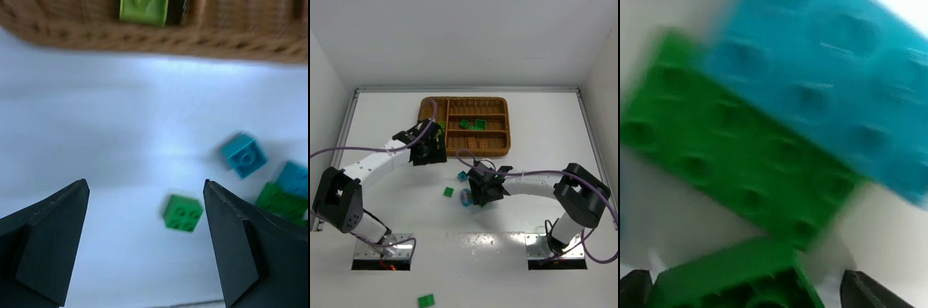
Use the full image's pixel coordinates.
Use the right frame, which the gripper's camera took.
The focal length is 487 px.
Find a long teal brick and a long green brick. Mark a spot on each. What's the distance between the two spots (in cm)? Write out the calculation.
Long teal brick: at (869, 83), depth ≈ 10.1 cm
Long green brick: at (740, 157), depth ≈ 12.1 cm
Difference across the image ≈ 3.1 cm
Depth difference = 12.1 - 10.1 = 2.0 cm
Distance = sqrt(difference across the image^2 + depth difference^2) = sqrt(3.1^2 + 2.0^2) = 3.7 cm
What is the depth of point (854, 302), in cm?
13.5
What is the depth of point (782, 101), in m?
0.105
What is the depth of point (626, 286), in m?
0.129
